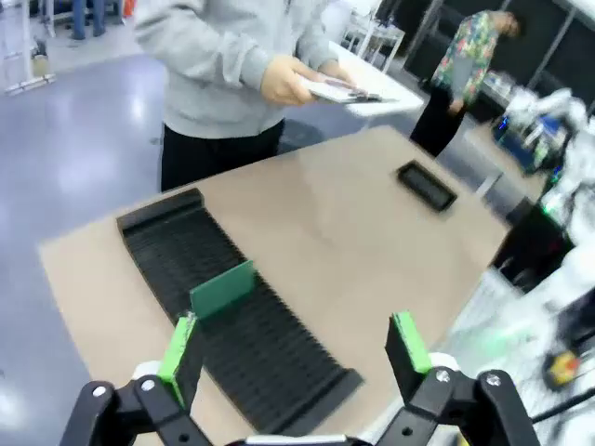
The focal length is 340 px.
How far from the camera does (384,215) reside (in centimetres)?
84.2

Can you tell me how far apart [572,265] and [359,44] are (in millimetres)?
3714

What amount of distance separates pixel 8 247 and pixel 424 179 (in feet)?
6.194

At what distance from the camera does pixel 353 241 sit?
2.462 feet

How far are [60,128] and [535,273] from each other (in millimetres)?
3528

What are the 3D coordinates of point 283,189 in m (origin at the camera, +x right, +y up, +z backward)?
(-0.031, 0.093, -0.793)

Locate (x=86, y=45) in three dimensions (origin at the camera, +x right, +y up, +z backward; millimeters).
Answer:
(-2197, 1916, -2665)

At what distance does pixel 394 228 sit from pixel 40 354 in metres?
1.428

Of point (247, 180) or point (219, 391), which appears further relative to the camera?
point (247, 180)

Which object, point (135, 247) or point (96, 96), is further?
point (96, 96)

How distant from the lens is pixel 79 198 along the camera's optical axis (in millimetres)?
1571

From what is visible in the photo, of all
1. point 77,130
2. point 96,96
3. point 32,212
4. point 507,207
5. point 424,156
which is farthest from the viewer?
point 507,207

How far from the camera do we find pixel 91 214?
60.76 inches

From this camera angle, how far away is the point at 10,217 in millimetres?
1344

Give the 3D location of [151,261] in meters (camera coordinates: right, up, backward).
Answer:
(-0.252, -0.057, -0.545)

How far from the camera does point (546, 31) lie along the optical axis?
291.3 cm

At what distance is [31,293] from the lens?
3.841 feet

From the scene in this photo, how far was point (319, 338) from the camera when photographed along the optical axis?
0.566m

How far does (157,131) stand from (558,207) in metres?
2.596

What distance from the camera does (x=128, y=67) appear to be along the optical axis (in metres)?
2.564

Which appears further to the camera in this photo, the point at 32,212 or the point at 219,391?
the point at 32,212

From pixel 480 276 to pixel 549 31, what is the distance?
4.388 m

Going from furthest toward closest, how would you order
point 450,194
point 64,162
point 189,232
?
point 64,162 → point 450,194 → point 189,232
